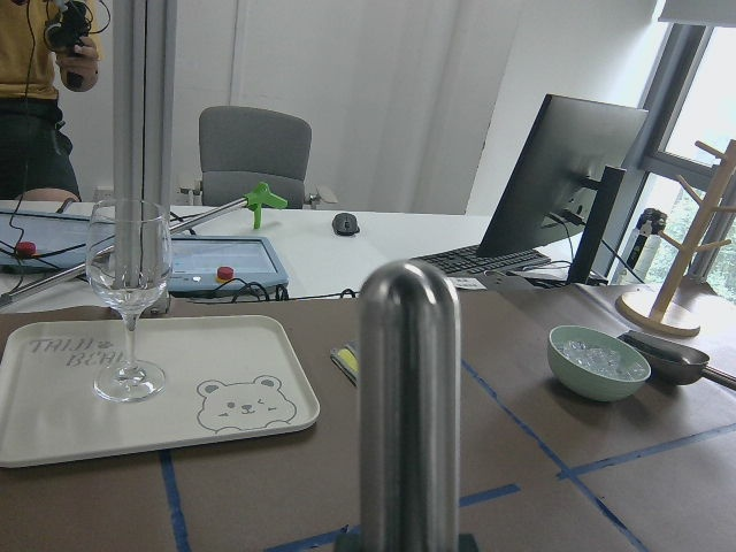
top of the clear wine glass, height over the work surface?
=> about 19.1 cm
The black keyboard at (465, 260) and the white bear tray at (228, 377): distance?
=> about 86.4 cm
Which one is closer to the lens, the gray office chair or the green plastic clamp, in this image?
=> the green plastic clamp
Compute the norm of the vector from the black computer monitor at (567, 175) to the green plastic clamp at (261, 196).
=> about 69.2 cm
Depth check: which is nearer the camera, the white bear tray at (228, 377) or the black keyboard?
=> the white bear tray
